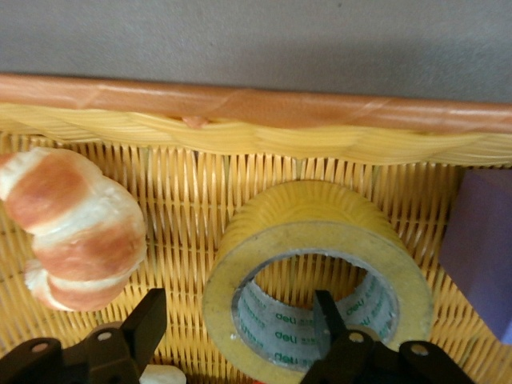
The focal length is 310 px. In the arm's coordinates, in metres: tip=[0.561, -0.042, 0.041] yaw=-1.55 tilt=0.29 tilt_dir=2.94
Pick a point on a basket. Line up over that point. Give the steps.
Basket: pixel (193, 151)
Going straight down, the gripper lands at: (239, 312)
Gap right in the image ≈ -0.027 m
Gap up in the image ≈ 0.078 m
Image right, in the arm's axes = (cos(yaw), sin(yaw)) = (cos(-1.55), sin(-1.55)) = (0.021, -1.000)
Image up, in the arm's axes = (-sin(yaw), cos(yaw)) = (1.000, 0.021)
Move = gap right × image right + gap up × image up = -0.027 × (0.021, -1.000) + 0.078 × (1.000, 0.021) = (0.077, 0.029) m
Goal = tip + move = (0.561, -0.042) + (0.077, 0.029) = (0.638, -0.013) m
Distance to move = √(0.077² + 0.029²) = 0.082 m
Lined up before moving (within 0.02 m)? 0.082 ≥ 0.02, so no
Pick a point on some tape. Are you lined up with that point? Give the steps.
Tape: pixel (264, 335)
Going straight down, the gripper lands at: (239, 312)
Gap right in the image ≈ 0.013 m
Gap up in the image ≈ -0.024 m
Image right, in the arm's axes = (cos(yaw), sin(yaw)) = (cos(-1.55), sin(-1.55)) = (0.021, -1.000)
Image up, in the arm's axes = (-sin(yaw), cos(yaw)) = (1.000, 0.021)
Move = gap right × image right + gap up × image up = 0.013 × (0.021, -1.000) + (-0.024) × (1.000, 0.021) = (-0.024, -0.014) m
Goal = tip + move = (0.561, -0.042) + (-0.024, -0.014) = (0.537, -0.056) m
Distance to move = √((-0.024)² + (-0.014)²) = 0.028 m
Lined up (within 0.02 m)? 0.028 ≥ 0.02, so no
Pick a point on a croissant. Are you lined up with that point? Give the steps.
Croissant: pixel (84, 220)
Going straight down, the gripper lands at: (239, 312)
Gap right in the image ≈ -0.072 m
Gap up in the image ≈ 0.055 m
Image right, in the arm's axes = (cos(yaw), sin(yaw)) = (cos(-1.55), sin(-1.55)) = (0.021, -1.000)
Image up, in the arm's axes = (-sin(yaw), cos(yaw)) = (1.000, 0.021)
Move = gap right × image right + gap up × image up = -0.072 × (0.021, -1.000) + 0.055 × (1.000, 0.021) = (0.053, 0.073) m
Goal = tip + move = (0.561, -0.042) + (0.053, 0.073) = (0.614, 0.031) m
Distance to move = √(0.053² + 0.073²) = 0.090 m
Lined up (within 0.02 m)? 0.090 ≥ 0.02, so no
